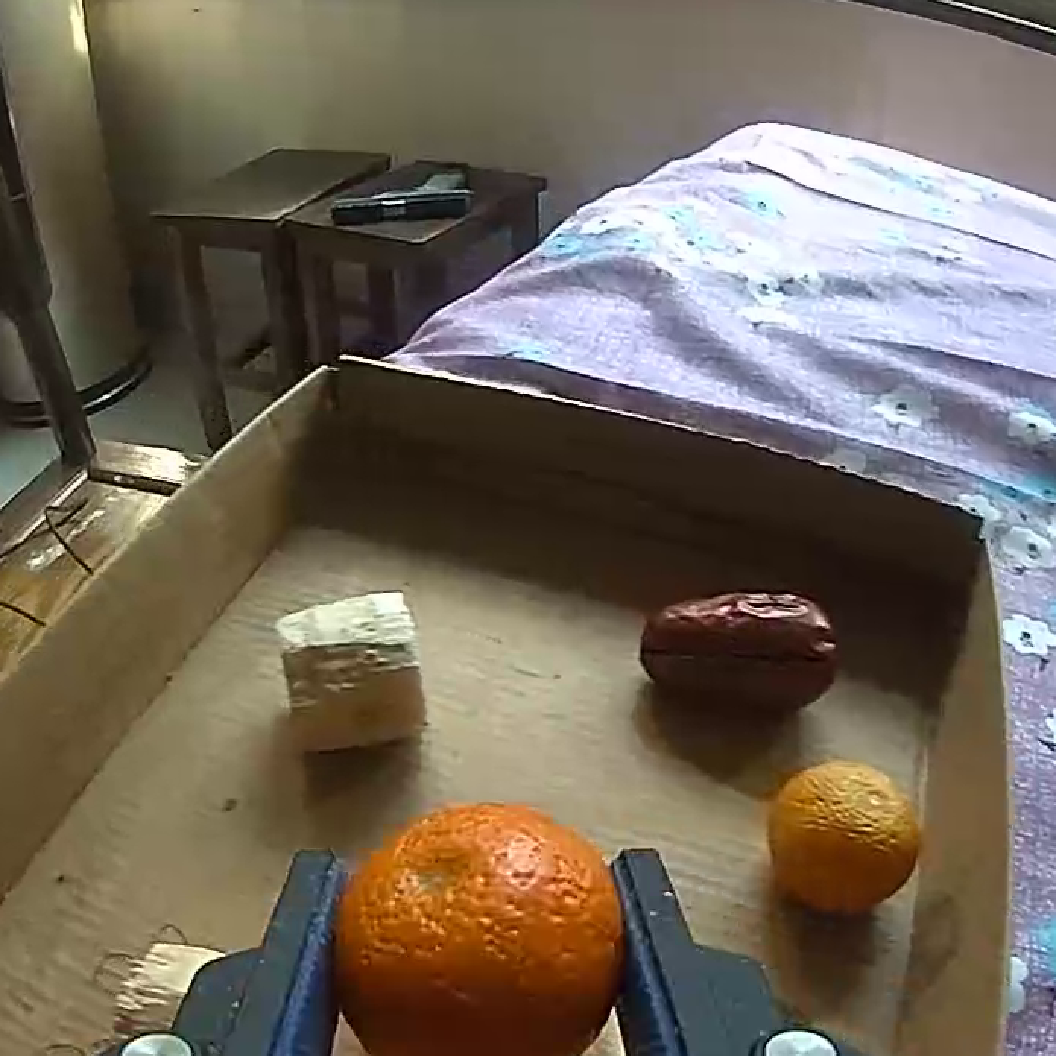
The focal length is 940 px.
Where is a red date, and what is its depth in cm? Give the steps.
Location: (736, 651)
Opposite edges: (640, 654), (837, 654)
Size in pixels = 837 - 640 = 197 px
True size ≈ 4.9 cm
Distance from the camera = focal length · true size / size in pixels = 940 · 4.9 / 197 = 23.4 cm
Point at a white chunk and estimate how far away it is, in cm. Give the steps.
Location: (353, 669)
Opposite edges: (341, 599), (362, 751)
Size in pixels = √((362 - 341)² + (751 - 599)²) = 153 px
True size ≈ 3.4 cm
Distance from the camera = focal length · true size / size in pixels = 940 · 3.4 / 153 = 20.9 cm
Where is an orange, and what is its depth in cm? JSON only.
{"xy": [477, 970], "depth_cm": 9.7}
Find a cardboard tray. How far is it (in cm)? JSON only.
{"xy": [976, 825], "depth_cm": 17.9}
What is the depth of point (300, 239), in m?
1.30
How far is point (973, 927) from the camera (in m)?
0.16
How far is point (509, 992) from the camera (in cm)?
9.7
